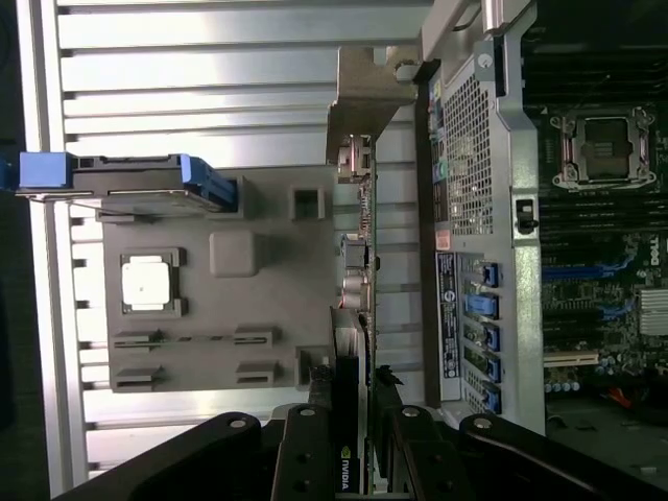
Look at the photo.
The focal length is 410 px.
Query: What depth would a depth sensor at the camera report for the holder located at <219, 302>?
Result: Estimated at 0.393 meters.
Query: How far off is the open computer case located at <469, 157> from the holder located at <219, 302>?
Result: They're about 0.256 meters apart.
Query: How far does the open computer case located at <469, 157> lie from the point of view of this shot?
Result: About 0.301 meters from the camera.
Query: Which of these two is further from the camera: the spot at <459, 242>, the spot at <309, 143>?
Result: That's the spot at <309, 143>.
